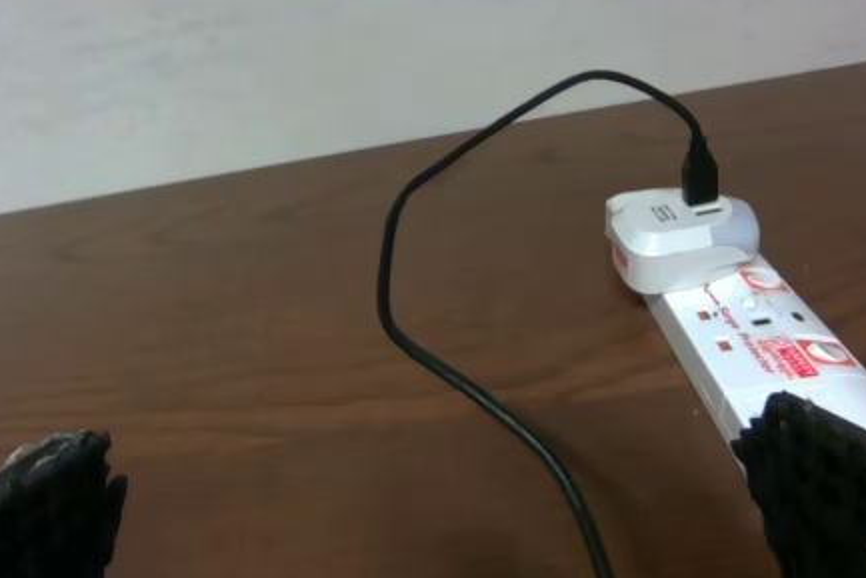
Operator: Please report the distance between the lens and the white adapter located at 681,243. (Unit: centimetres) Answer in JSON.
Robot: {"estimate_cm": 32.5}
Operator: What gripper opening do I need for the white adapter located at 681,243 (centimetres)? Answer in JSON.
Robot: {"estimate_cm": 7.1}
